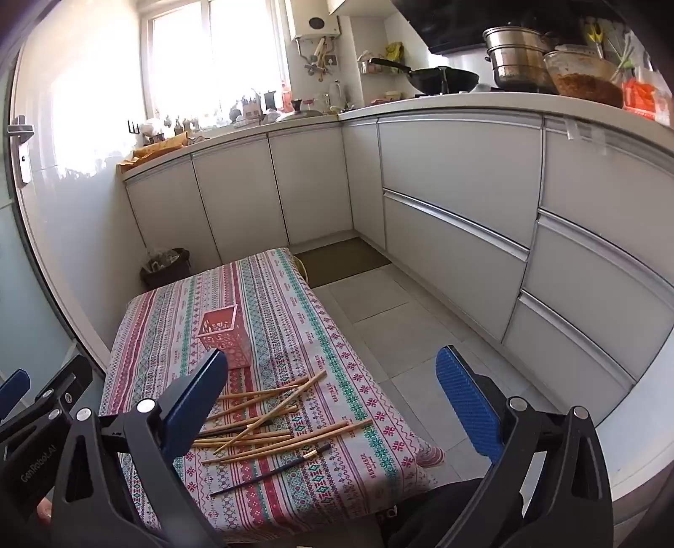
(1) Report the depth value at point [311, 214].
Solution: ~1.42 metres
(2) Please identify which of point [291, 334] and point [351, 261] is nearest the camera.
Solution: point [291, 334]
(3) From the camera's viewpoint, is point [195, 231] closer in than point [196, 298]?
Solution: no
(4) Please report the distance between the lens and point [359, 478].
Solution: ~0.26 metres
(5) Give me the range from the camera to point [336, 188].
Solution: ~1.40 metres
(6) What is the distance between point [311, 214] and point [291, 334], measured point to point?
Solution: ~1.02 metres
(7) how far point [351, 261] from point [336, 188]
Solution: ~0.42 metres
